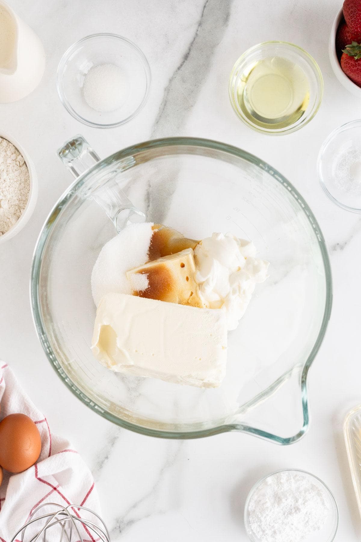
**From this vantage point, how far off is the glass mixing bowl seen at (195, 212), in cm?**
58.3cm

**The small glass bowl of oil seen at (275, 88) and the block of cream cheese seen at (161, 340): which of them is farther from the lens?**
the small glass bowl of oil

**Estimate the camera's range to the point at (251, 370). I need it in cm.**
56.4cm

